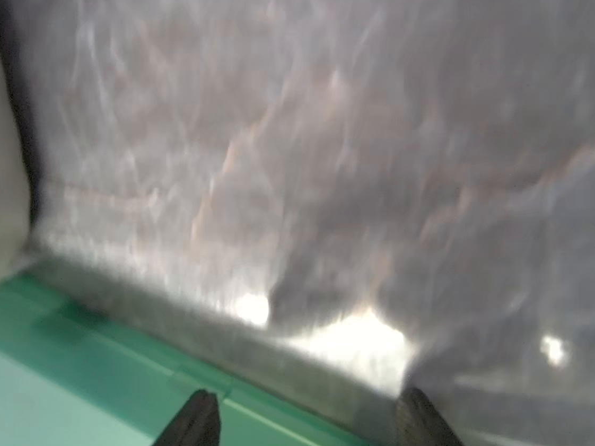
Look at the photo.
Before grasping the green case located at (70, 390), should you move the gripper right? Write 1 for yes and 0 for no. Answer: 0
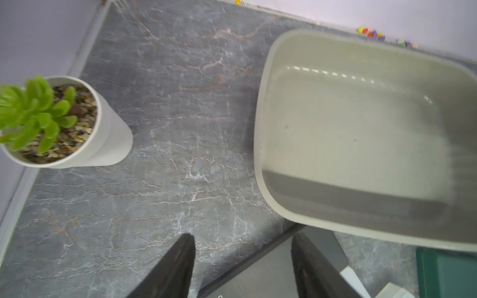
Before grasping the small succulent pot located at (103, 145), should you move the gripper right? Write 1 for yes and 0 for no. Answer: 0
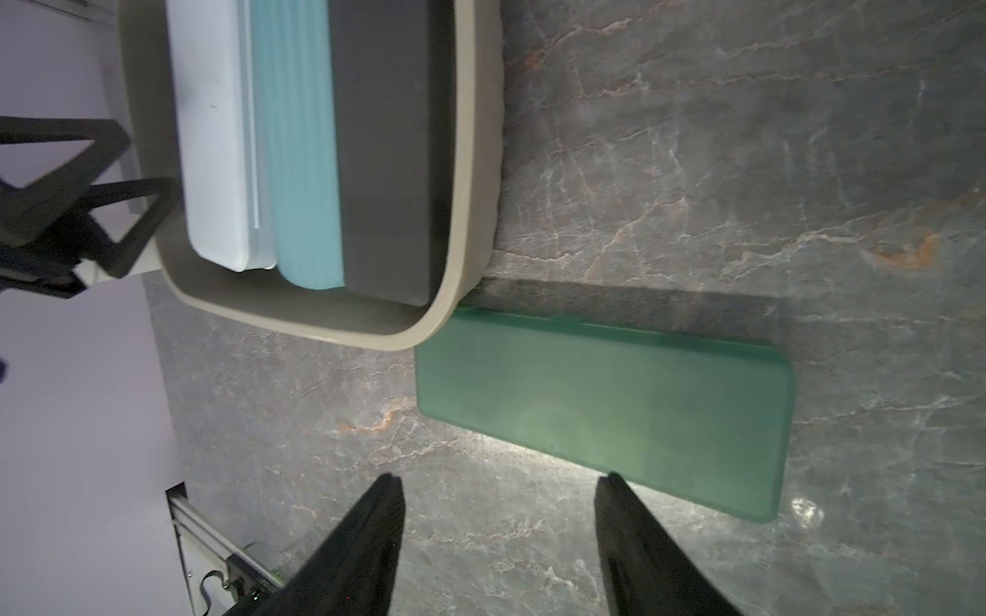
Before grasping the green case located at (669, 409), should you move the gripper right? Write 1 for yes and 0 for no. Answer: 1
